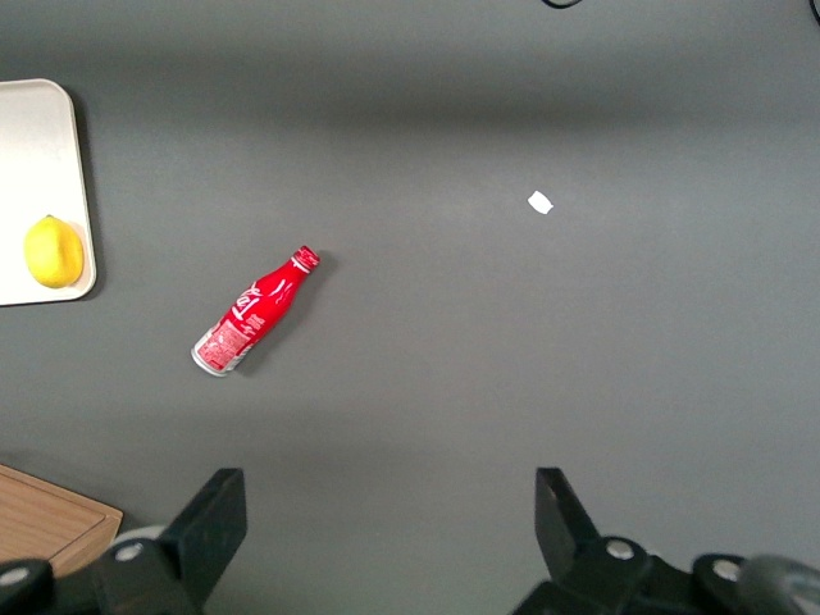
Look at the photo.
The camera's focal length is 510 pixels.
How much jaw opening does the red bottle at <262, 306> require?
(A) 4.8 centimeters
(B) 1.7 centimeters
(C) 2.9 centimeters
A
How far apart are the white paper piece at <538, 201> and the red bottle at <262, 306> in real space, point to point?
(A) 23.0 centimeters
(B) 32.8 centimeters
B
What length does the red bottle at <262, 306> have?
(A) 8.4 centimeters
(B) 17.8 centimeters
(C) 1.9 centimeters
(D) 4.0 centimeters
B
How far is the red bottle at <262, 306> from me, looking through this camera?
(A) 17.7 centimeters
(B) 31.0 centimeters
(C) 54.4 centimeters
C
